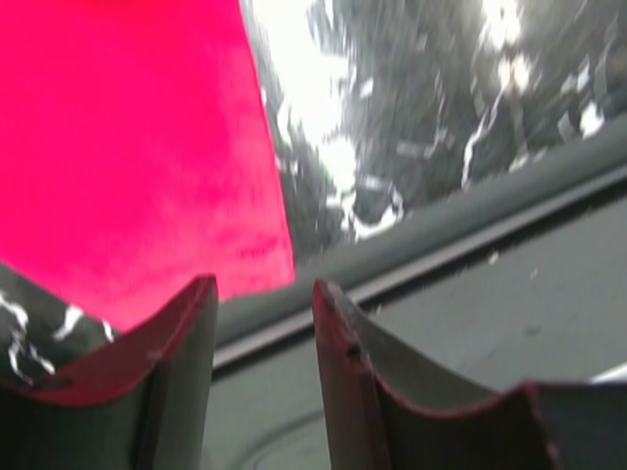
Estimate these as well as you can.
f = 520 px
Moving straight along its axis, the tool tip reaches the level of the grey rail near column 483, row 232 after 8.2 cm.
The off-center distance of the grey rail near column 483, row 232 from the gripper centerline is 10.6 cm to the right.
